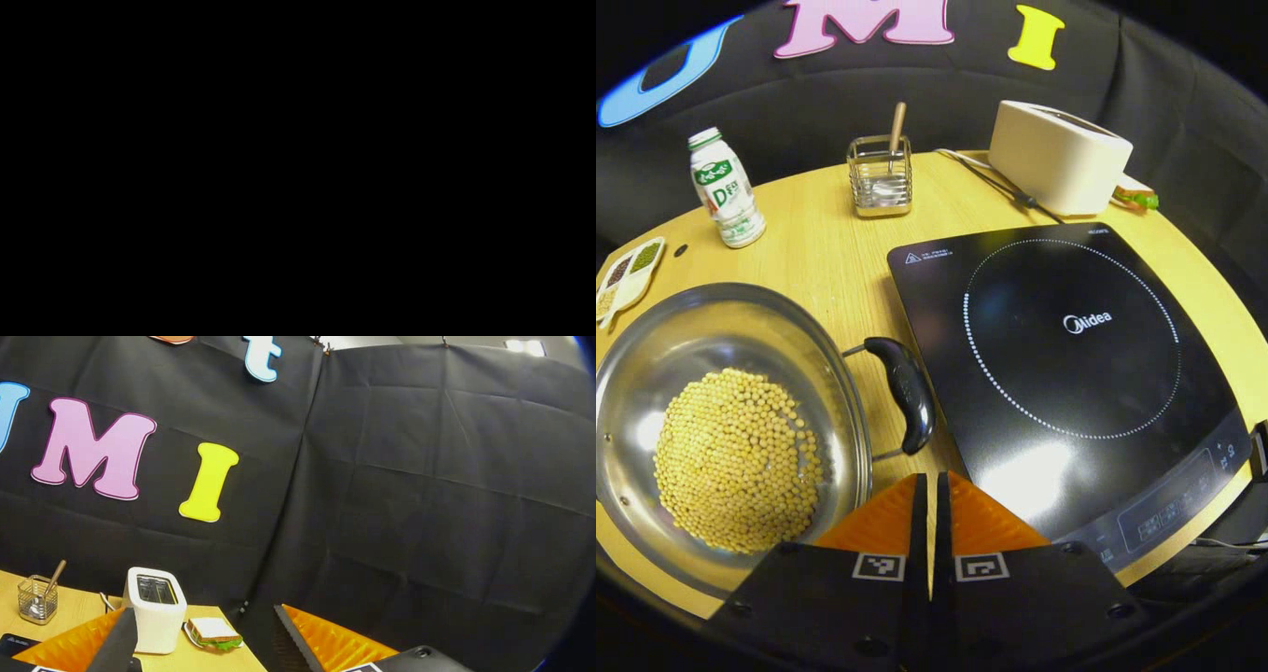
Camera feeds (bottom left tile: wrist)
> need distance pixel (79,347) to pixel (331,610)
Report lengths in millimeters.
I get 1467 mm.
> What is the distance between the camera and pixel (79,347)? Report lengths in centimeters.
Roughly 60.2 cm from the viewpoint.
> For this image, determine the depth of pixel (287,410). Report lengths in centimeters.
Roughly 124.0 cm.
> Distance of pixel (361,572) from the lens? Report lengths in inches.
I'd say 38.9 in.
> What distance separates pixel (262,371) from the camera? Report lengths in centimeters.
Its depth is about 112.0 cm.
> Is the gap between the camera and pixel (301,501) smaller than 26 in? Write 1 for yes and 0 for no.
0
